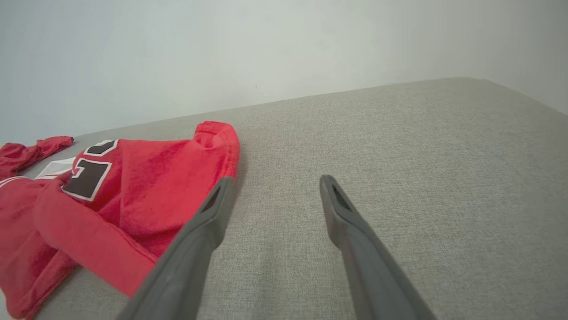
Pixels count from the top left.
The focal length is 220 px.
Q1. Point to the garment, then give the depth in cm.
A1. (102, 200), 19.3 centimeters

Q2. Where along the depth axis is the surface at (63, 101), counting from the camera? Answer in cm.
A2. 65.1

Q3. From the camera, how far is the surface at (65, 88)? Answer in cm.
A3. 62.5

